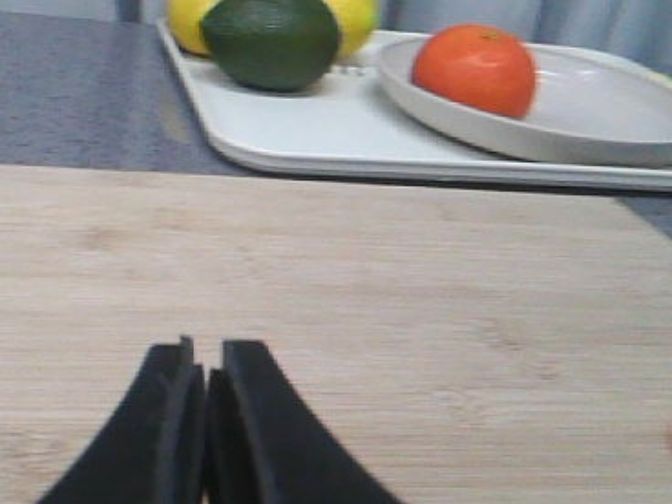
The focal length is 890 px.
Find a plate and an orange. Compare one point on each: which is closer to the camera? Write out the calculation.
Plate: at (599, 110), depth ≈ 60.9 cm
Orange: at (473, 64), depth ≈ 49.9 cm
Comparison: 49.9 < 60.9
Closer: orange
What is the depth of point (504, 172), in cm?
46.7
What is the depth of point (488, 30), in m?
0.52
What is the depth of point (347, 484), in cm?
8.2
